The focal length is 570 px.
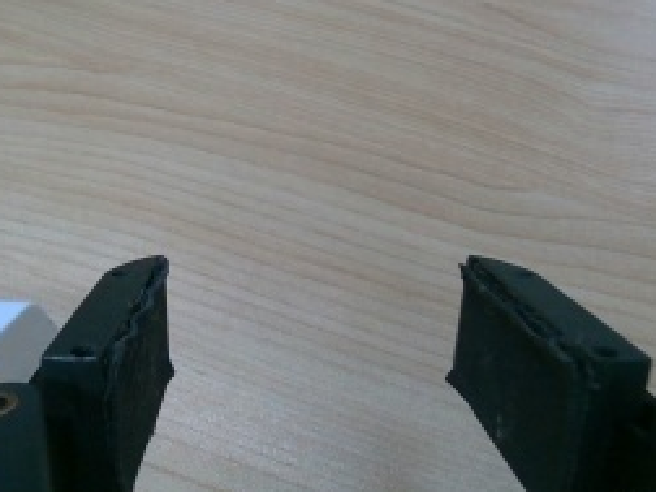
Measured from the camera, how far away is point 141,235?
0.580ft

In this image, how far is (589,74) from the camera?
0.226 metres

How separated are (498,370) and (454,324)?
74mm

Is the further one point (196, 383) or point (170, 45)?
point (170, 45)

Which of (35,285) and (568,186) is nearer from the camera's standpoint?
(35,285)

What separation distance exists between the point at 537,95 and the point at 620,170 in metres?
0.041

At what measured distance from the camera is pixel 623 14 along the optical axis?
9.76 inches

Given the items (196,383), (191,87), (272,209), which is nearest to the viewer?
(196,383)

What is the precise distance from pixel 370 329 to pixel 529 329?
0.082 m

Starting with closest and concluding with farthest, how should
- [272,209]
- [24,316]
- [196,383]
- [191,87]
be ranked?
1. [24,316]
2. [196,383]
3. [272,209]
4. [191,87]

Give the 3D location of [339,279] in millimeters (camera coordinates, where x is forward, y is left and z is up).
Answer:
(171, -3, -10)

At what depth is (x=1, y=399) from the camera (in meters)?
0.066

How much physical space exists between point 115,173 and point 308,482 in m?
0.120

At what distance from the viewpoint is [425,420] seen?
0.489 ft

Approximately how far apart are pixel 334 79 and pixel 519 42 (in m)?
0.077

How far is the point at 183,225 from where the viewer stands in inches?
7.07

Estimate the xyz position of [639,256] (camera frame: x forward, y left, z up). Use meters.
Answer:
(0.181, -0.093, -0.003)

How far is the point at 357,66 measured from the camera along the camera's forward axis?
0.736 ft

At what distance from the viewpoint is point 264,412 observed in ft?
0.484

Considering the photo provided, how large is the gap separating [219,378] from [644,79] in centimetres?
19.1

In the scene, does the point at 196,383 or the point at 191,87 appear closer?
the point at 196,383

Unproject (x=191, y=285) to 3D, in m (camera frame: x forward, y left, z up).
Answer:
(0.168, 0.041, -0.012)

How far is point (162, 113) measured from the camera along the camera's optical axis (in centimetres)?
20.7
